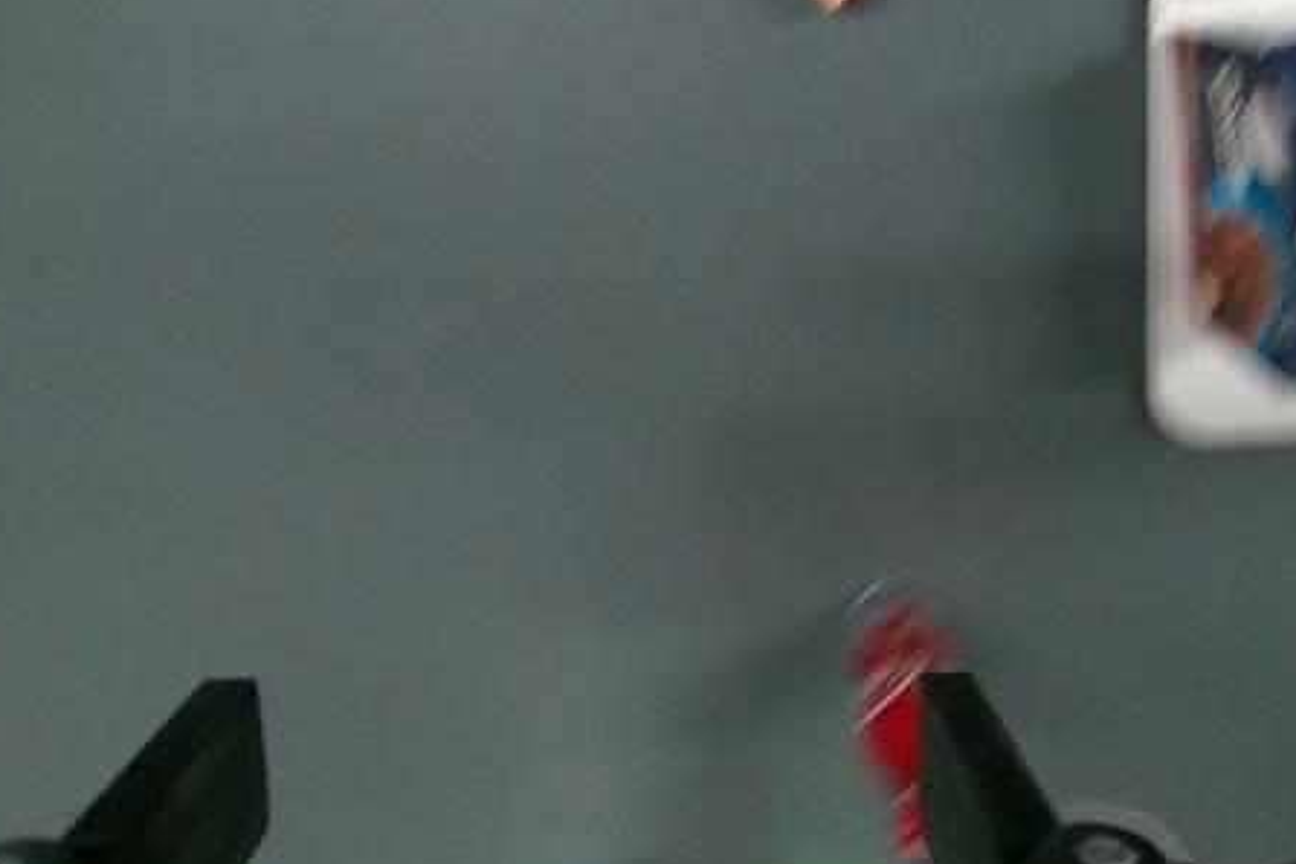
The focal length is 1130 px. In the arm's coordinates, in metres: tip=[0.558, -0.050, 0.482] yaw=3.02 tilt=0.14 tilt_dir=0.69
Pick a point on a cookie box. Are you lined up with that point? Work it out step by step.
Cookie box: pixel (1282, 201)
Spot straight below the gripper: (718, 192)
Gap right in the image ~ 0.239 m
Gap up in the image ~ 0.015 m
Image right, in the arm's axes = (cos(yaw), sin(yaw)) = (cos(3.02), sin(3.02)) = (-0.993, 0.121)
Image up, in the arm's axes = (-sin(yaw), cos(yaw)) = (-0.121, -0.993)
Move = gap right * image right + gap up * image up = 0.239 * (-0.993, 0.121) + 0.015 * (-0.121, -0.993) = (-0.239, 0.014) m
Goal = tip + move = (0.558, -0.050) + (-0.239, 0.014) = (0.319, -0.036) m
Distance to move = sqrt((-0.239)**2 + 0.014**2) = 0.239 m
Lined up (within 0.02 m)? 0.239 >= 0.02, so no
